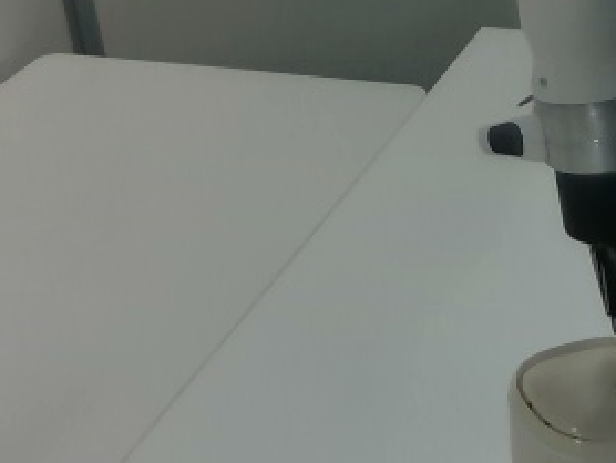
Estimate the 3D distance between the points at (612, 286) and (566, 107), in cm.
14.0
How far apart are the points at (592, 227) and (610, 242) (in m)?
0.016
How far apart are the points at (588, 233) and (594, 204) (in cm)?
2.3
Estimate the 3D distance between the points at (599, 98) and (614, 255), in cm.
11.3
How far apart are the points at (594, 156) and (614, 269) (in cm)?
9.2
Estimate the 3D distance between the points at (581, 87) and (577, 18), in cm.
4.3
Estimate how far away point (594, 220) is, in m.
0.885
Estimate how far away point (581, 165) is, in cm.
86.0
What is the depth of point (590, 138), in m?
0.847
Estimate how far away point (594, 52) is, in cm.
82.0
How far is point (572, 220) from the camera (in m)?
0.900
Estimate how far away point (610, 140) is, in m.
0.846
